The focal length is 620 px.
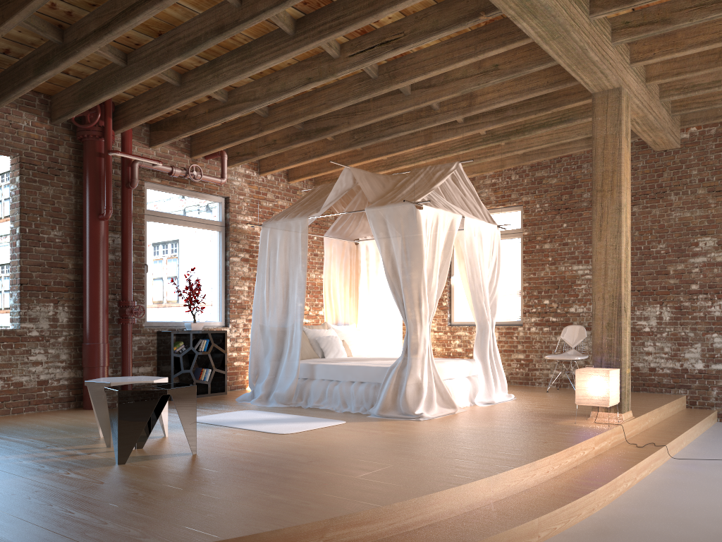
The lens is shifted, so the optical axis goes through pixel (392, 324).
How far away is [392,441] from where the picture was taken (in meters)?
4.85

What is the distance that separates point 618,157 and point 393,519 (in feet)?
13.9

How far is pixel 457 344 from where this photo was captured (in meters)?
9.86

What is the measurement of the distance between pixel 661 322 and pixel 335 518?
21.1 ft

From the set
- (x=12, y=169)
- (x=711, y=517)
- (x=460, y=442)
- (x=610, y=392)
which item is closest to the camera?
(x=711, y=517)

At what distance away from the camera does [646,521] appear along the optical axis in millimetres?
3819

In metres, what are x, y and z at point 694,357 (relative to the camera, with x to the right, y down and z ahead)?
(3.81, 0.41, 7.84)

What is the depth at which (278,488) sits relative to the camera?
11.4ft

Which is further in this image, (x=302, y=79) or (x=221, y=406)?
(x=221, y=406)

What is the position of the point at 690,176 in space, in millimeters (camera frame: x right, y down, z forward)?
(3766, -1878, 7858)

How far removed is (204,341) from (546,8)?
5539 mm

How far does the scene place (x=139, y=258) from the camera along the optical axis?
7514mm

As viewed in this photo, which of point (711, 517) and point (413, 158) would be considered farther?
point (413, 158)

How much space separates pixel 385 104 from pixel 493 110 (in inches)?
55.0

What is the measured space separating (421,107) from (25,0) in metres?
4.18

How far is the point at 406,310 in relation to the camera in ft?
20.2

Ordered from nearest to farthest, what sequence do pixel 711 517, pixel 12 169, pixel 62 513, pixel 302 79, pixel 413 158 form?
pixel 62 513, pixel 711 517, pixel 302 79, pixel 12 169, pixel 413 158

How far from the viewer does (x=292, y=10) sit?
5.19 meters

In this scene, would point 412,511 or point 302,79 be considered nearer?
point 412,511

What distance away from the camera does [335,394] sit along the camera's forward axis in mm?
6622

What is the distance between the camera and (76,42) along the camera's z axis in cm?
521

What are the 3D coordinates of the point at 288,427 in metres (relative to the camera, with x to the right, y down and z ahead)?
(-0.91, 0.90, 5.48)

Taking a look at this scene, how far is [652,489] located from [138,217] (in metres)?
6.30
